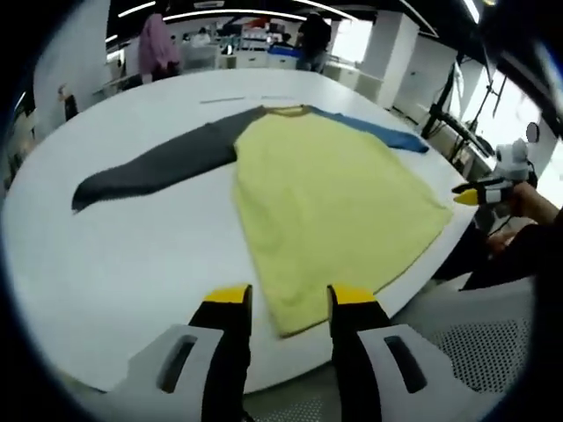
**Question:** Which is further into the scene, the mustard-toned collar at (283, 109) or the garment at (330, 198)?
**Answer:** mustard-toned collar

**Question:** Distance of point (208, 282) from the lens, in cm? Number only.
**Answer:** 14.9

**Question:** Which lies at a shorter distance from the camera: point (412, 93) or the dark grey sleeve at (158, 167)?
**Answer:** dark grey sleeve at (158, 167)

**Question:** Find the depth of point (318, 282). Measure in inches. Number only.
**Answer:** 6.5

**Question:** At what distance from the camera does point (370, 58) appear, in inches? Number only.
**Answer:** 116.8

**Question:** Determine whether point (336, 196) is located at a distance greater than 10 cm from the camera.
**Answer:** Yes.

